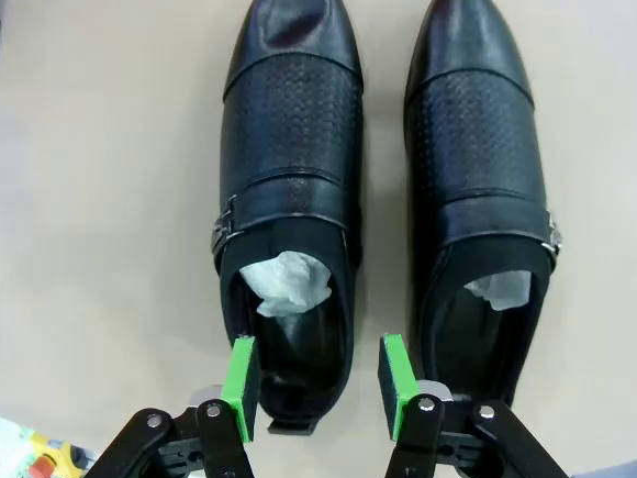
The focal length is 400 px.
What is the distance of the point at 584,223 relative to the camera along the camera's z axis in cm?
25.7

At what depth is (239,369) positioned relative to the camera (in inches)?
4.86

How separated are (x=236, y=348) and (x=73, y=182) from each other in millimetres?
232

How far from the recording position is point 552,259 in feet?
0.613

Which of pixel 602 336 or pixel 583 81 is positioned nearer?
pixel 583 81

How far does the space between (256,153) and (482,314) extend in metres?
0.154

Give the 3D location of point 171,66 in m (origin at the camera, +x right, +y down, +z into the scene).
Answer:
(-0.103, -0.122, 0.250)

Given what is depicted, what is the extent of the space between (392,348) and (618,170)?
255 millimetres

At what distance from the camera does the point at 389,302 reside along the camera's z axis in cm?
28.0

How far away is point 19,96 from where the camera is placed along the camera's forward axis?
258 mm

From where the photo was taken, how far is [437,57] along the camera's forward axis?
8.13 inches

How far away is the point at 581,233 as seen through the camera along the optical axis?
10.20 inches

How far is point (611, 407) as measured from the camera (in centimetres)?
29.5

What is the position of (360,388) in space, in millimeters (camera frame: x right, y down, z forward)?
(34, 118, 299)

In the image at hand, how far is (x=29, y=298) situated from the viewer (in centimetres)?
30.2

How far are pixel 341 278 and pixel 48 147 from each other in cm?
26.2

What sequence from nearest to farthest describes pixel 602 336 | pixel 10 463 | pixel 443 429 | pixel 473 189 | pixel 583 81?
pixel 443 429 → pixel 473 189 → pixel 583 81 → pixel 602 336 → pixel 10 463

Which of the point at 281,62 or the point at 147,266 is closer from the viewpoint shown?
the point at 281,62

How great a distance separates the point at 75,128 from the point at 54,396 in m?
0.271

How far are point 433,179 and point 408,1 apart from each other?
0.131m

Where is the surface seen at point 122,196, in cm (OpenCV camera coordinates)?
(-14.7, -3.3, 27.4)

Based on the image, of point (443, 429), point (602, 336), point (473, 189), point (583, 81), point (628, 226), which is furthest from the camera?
point (602, 336)

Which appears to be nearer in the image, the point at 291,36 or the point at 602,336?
the point at 291,36
